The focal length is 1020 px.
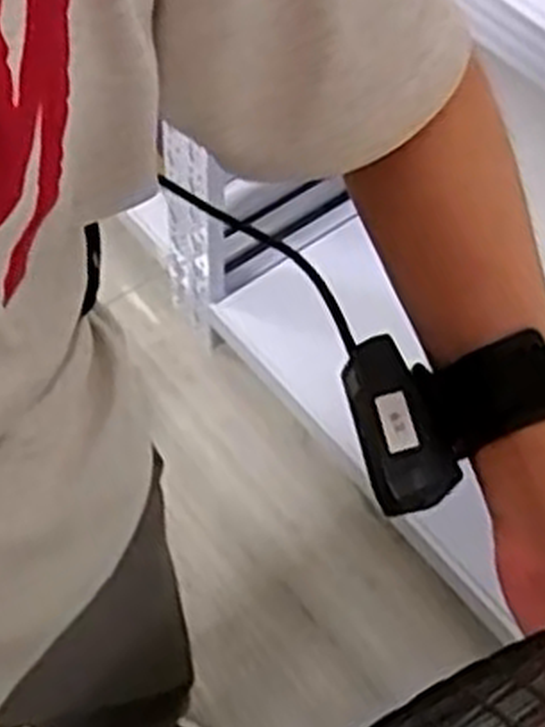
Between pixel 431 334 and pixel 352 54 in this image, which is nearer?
pixel 352 54

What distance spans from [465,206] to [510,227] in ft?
0.069

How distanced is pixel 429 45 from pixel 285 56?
0.227ft

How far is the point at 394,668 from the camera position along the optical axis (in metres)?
1.328

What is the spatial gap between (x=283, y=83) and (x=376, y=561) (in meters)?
1.119

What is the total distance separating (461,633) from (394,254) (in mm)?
991

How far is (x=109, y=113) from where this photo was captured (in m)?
0.326

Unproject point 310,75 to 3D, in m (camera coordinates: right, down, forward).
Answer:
(0.014, -0.107, 0.370)

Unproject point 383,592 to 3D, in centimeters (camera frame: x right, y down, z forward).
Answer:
(14.8, 30.0, 139.3)

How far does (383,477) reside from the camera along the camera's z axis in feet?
1.376

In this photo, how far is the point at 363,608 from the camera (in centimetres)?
138.3

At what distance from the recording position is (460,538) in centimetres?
124.2

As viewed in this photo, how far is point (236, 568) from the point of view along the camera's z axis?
56.83 inches

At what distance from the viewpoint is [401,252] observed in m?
0.446

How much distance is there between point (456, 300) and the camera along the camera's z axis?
435mm

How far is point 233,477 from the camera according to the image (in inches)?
59.61

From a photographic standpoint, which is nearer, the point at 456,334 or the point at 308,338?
the point at 456,334

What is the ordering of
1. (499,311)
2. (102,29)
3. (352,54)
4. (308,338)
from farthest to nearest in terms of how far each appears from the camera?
(308,338) > (499,311) > (352,54) > (102,29)

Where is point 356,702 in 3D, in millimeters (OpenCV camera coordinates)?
(105, 414, 1311)

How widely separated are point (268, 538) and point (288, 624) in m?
0.129

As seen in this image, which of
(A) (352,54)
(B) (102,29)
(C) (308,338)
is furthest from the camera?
(C) (308,338)

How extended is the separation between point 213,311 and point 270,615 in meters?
0.420
